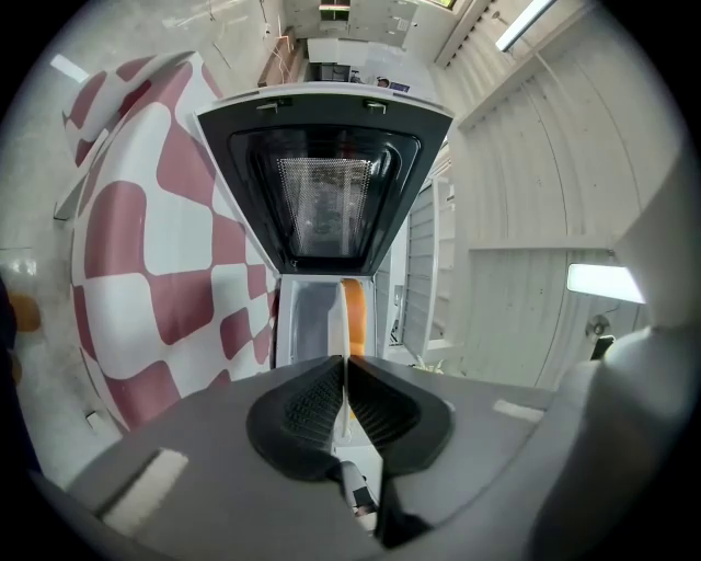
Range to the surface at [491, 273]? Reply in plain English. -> The camera depth at the surface at [491, 273] is 1.78 m.
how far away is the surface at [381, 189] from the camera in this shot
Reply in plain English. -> The depth of the surface at [381, 189] is 0.19 m.
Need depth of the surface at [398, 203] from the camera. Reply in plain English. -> The photo places the surface at [398, 203] at a depth of 0.21 m.
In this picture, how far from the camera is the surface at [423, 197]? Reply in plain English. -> The photo places the surface at [423, 197] at a depth of 1.65 m.
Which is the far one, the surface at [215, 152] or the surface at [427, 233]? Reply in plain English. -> When the surface at [215, 152] and the surface at [427, 233] are compared by camera distance, the farther is the surface at [427, 233].
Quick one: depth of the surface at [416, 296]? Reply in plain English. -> The surface at [416, 296] sits 1.78 m from the camera.
